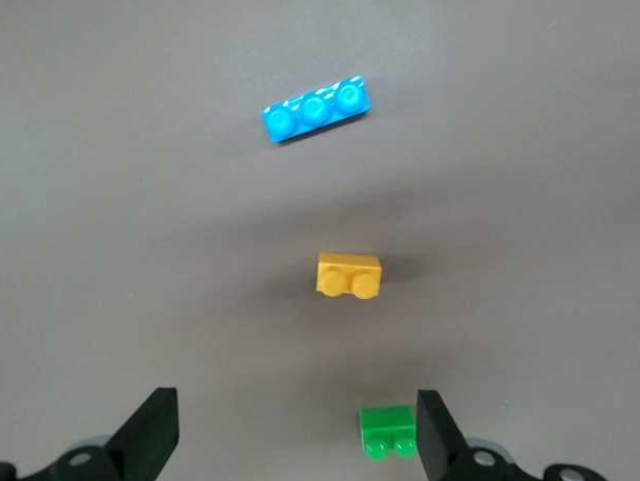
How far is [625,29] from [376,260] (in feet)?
1.05

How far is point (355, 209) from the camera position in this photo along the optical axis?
0.42 meters

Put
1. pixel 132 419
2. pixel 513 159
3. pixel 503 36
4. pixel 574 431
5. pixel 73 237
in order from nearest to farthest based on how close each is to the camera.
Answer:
1. pixel 132 419
2. pixel 503 36
3. pixel 513 159
4. pixel 73 237
5. pixel 574 431

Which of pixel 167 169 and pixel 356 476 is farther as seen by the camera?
pixel 356 476

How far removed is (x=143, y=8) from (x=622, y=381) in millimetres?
658

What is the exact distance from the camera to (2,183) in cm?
42.3

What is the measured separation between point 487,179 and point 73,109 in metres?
0.42

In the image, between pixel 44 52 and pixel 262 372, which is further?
pixel 262 372

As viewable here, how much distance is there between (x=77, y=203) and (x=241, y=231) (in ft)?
0.57

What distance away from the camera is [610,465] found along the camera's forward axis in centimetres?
50.6

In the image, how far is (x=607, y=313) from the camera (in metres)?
0.45

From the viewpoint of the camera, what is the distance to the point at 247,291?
0.45 meters

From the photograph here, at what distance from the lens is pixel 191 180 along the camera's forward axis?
0.42 metres

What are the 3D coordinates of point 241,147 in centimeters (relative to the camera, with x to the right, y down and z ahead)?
(-7.9, -9.3, 41.0)

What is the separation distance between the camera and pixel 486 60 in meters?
0.38

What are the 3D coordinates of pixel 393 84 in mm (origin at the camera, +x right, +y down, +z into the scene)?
(71, -151, 391)

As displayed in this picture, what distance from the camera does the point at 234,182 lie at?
0.42m

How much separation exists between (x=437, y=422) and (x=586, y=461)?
53.6 cm

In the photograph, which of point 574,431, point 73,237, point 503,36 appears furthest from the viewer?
point 574,431

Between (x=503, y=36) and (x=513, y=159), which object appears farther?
(x=513, y=159)

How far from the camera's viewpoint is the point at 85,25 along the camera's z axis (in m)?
0.38

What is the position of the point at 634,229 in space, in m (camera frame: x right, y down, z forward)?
(0.336, -0.012, 0.425)

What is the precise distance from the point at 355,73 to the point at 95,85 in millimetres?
253
